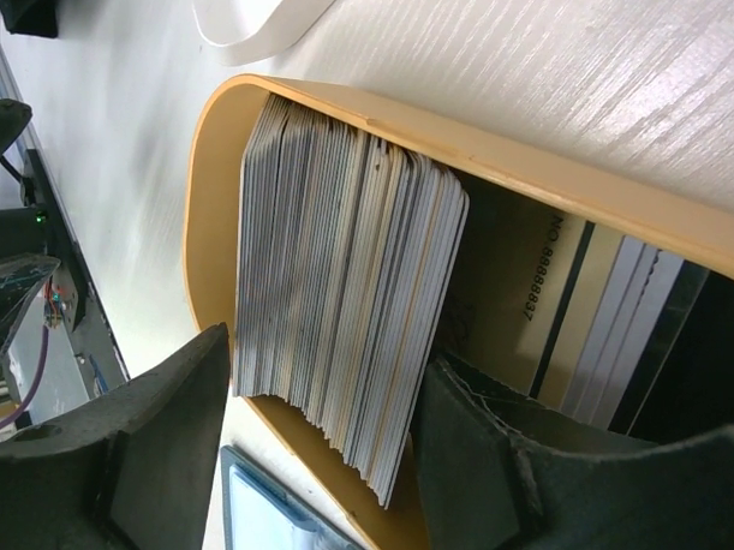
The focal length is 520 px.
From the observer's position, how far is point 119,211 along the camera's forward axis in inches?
14.14

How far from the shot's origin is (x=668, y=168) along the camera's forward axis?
11.4cm

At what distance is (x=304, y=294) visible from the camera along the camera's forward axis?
0.142 meters

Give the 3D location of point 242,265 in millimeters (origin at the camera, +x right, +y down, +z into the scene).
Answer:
(-37, -3, 149)

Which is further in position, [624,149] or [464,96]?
[464,96]

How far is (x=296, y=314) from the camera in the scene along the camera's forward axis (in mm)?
145

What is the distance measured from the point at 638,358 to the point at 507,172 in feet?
0.151

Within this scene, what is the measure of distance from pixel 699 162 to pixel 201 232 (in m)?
0.150

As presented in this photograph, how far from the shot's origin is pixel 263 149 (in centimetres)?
13.8

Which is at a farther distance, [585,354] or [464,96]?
[464,96]

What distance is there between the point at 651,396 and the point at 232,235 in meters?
0.141

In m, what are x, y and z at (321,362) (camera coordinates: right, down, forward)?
(-0.013, 0.024, 0.141)

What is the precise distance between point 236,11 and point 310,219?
0.097 meters

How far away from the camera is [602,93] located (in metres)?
0.121

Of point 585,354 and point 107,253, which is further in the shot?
point 107,253

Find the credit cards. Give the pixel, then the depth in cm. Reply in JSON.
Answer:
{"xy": [342, 274], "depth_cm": 13.2}

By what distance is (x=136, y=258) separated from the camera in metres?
0.348

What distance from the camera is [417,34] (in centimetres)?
15.4
